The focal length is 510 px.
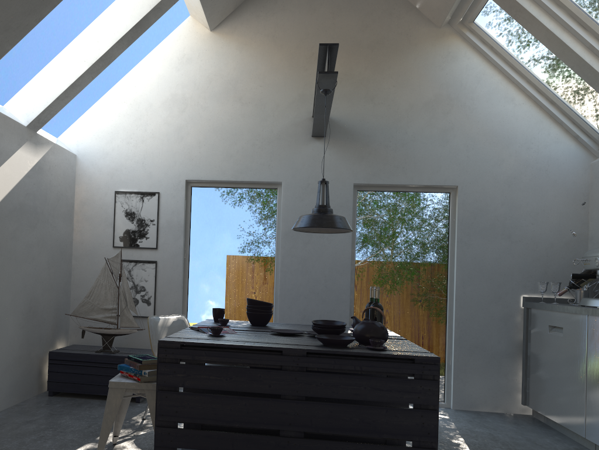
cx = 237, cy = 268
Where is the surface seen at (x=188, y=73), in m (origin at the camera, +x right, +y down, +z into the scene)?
(-0.47, -1.99, 5.22)

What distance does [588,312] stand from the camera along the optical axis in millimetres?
3710

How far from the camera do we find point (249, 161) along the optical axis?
513cm

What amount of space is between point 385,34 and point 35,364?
4584 mm

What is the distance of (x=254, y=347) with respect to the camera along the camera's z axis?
9.08 ft

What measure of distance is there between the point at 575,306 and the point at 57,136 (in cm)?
1257

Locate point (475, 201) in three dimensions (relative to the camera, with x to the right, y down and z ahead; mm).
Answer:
(2286, -635, 4867)

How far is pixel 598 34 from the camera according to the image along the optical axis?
3743 millimetres

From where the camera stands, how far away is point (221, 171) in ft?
16.9

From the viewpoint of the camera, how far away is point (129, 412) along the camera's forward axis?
4258mm

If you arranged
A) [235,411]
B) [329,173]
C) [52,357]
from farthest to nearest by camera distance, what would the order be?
[329,173]
[52,357]
[235,411]

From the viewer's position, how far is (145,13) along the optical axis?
4250 millimetres

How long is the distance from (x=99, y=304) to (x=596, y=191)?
185 inches

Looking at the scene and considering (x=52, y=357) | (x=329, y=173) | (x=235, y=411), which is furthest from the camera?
(x=329, y=173)

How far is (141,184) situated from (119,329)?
1506 mm

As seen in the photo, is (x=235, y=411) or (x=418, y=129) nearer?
(x=235, y=411)

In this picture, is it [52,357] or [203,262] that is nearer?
[52,357]

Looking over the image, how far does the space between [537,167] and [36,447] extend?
4886 mm

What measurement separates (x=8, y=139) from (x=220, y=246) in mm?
2166

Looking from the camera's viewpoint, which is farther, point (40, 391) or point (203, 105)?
point (203, 105)

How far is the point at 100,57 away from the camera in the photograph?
4288 mm

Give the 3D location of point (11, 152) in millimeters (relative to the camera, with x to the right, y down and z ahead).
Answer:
(-1811, -941, 4155)

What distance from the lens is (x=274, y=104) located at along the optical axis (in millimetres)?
5113
